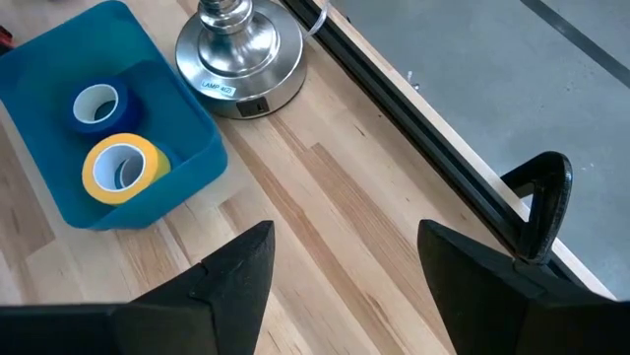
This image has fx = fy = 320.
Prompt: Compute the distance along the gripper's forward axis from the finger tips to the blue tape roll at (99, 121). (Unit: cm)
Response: 20.0

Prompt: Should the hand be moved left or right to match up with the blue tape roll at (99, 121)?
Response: left

